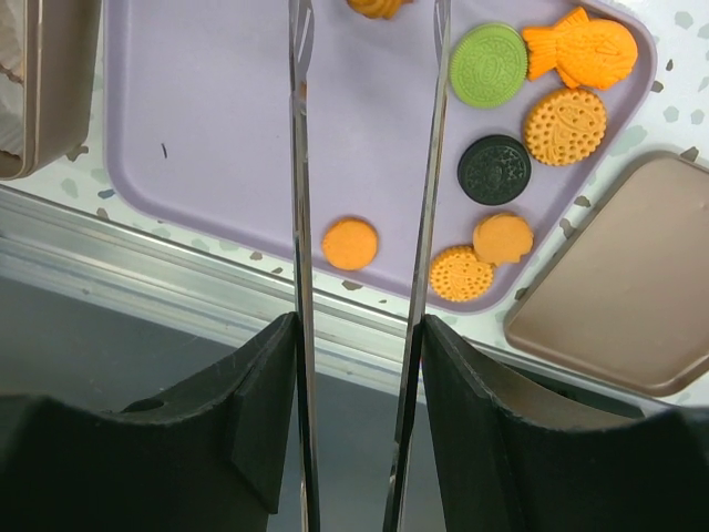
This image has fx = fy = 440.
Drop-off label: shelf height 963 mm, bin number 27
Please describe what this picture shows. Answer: A gripper with two long, thin metal fingers is held over a pale purple tray with toy-like cookies in orange, green and black, with a tan container on each side.
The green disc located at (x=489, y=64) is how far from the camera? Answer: 25.0 centimeters
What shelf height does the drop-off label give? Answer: The label gives a shelf height of 963 mm.
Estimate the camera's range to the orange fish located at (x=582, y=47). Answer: 23.5 centimeters
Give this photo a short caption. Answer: Gripper above colourful cookies on a tray
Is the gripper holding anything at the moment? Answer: No, its fingers are open and nothing is held between them.
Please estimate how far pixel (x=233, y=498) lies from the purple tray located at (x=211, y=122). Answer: 26.1 centimeters
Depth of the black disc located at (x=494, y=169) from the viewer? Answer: 27.8 centimeters
